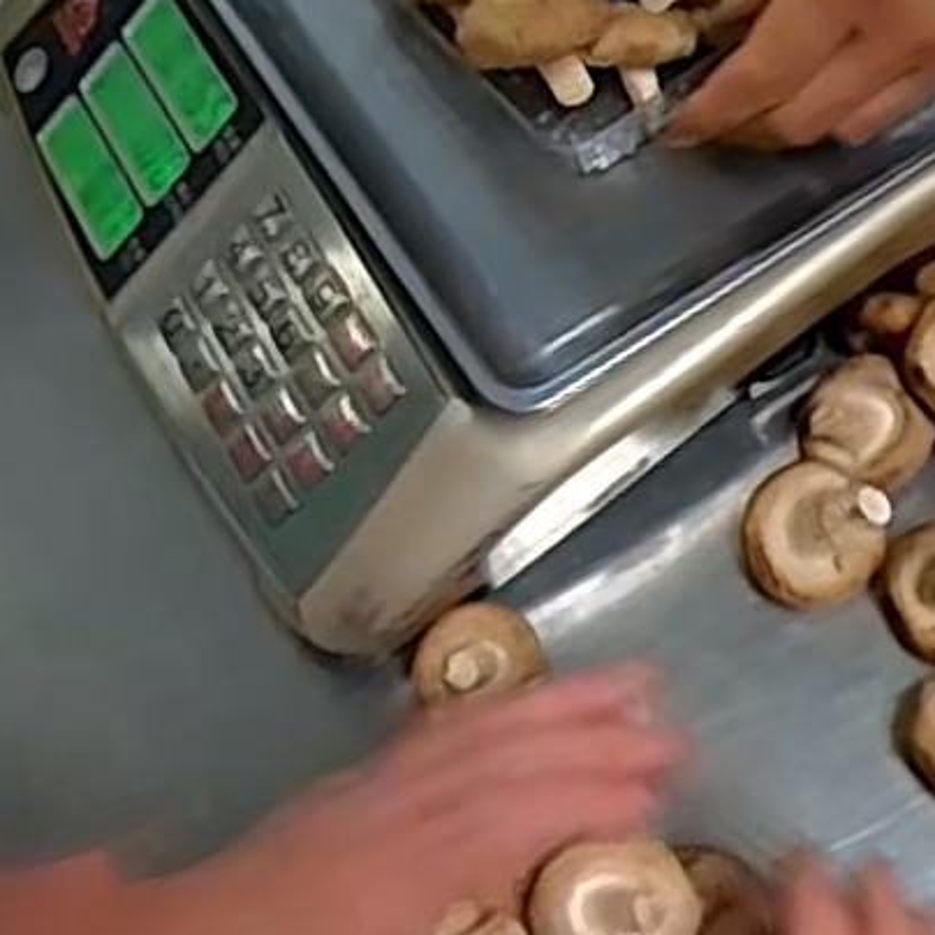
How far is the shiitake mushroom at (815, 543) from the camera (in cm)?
49.9
